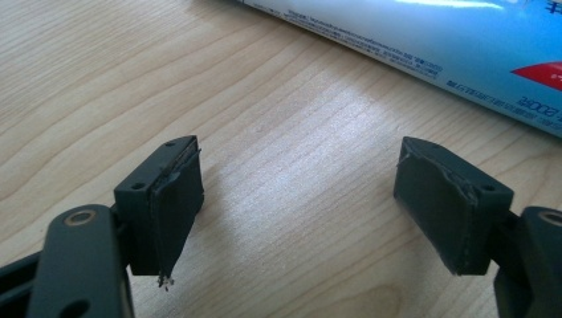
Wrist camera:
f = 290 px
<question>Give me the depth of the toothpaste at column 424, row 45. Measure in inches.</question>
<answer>4.1 inches</answer>
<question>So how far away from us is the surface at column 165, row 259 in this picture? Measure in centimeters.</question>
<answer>7.3 centimeters</answer>
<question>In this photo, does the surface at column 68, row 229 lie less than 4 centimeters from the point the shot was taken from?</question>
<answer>no</answer>
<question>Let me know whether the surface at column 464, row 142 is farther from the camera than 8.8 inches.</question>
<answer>no</answer>
